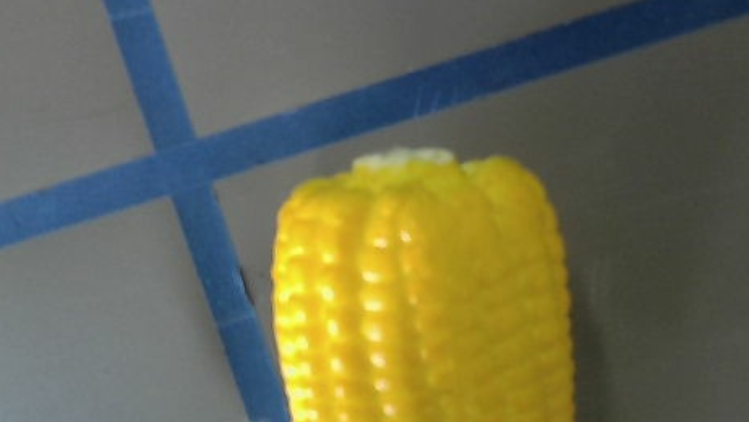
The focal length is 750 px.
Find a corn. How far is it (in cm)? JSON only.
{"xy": [422, 302], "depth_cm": 11.1}
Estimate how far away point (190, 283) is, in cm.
17.3
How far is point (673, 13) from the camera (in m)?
0.159
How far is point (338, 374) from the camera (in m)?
0.117
